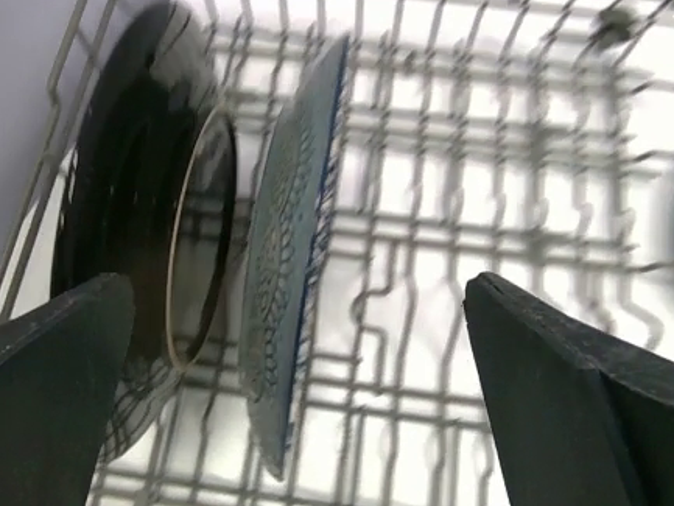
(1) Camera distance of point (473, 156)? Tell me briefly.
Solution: The depth of point (473, 156) is 44.5 cm.
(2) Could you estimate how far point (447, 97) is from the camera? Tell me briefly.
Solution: Seen from the camera, point (447, 97) lies at a depth of 46.2 cm.
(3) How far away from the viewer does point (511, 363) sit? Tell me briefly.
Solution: The z-distance from the camera to point (511, 363) is 12.1 cm.
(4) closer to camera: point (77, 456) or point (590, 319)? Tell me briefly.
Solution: Out of point (77, 456) and point (590, 319), closest to the camera is point (77, 456).
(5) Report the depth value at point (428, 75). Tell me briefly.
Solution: From the lens, point (428, 75) is about 46.6 cm away.
